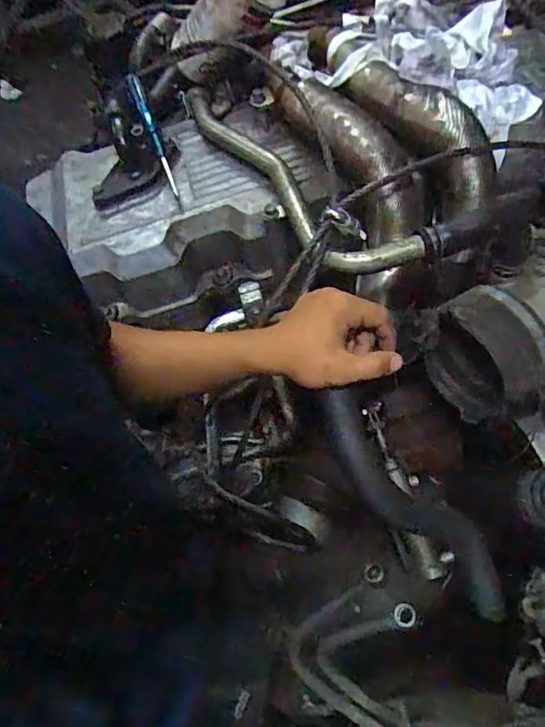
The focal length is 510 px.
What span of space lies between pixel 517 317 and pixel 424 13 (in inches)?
18.15

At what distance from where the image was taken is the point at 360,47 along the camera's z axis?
25.20 inches

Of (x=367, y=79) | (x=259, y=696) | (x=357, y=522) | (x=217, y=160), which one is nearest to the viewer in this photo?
(x=259, y=696)

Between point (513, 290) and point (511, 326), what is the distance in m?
0.046

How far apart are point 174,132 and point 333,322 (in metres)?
0.476

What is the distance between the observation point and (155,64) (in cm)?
77.7

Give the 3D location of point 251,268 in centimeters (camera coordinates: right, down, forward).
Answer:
(-2.7, -12.4, 67.0)

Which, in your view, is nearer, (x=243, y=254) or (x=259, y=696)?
(x=259, y=696)

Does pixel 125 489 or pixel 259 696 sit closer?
pixel 259 696

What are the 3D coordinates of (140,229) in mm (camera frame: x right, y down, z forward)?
(-166, -169, 645)

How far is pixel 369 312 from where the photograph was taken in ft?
1.408

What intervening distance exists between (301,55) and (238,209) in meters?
0.212

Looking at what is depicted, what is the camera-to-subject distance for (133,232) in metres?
0.642

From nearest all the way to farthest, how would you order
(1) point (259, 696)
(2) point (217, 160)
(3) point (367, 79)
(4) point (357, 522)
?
1. (1) point (259, 696)
2. (3) point (367, 79)
3. (2) point (217, 160)
4. (4) point (357, 522)

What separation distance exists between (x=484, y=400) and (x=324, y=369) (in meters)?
0.307

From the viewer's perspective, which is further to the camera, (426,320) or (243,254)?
(243,254)

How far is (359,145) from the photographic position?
1.855ft

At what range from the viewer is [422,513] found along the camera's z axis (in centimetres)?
74.8

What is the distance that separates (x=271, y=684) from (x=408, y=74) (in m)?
0.699

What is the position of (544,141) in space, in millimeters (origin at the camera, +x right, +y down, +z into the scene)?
(330, -269, 620)

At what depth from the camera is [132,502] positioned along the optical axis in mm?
646

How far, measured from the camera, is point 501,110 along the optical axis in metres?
0.611

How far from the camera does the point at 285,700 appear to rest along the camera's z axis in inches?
21.73
